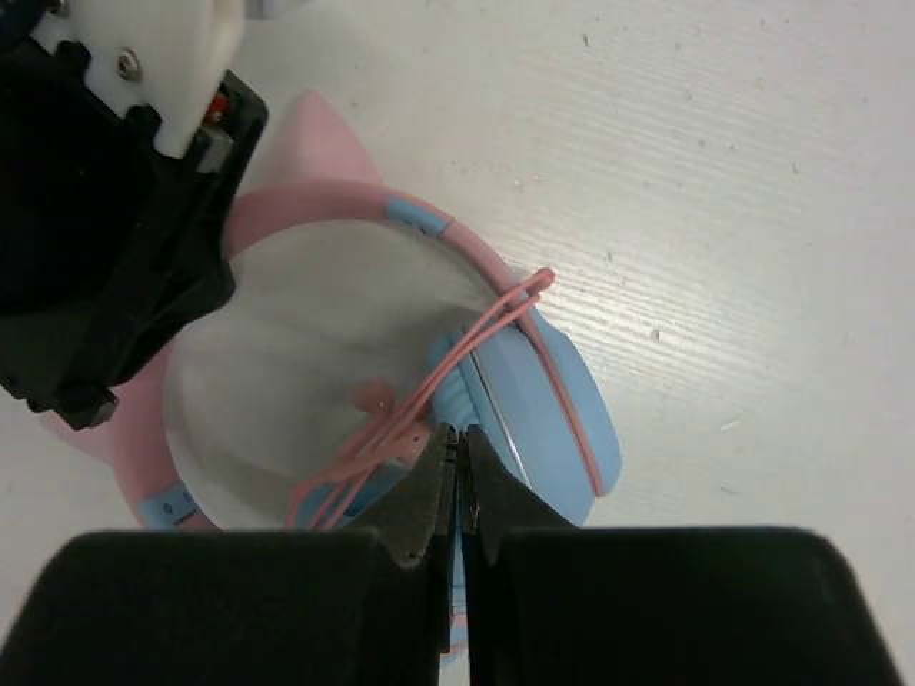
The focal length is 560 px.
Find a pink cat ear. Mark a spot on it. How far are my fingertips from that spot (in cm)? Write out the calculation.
Where the fingertips would meet: at (453, 440), depth ≈ 14.9 cm
Pink cat ear: at (316, 146), depth ≈ 23.8 cm
Ahead = object depth - fingertip depth = 23.8 - 14.9 = 8.9 cm
Right of the fingertips ≈ -5.9 cm
Down from the fingertips ≈ -11.1 cm
Distance = sqrt(ahead^2 + right^2 + down^2) = sqrt(8.9^2 + (-5.9)^2 + (-11.1)^2) = 15.4 cm
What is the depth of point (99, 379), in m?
0.147
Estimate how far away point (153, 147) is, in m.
0.112
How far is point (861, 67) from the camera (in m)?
0.240
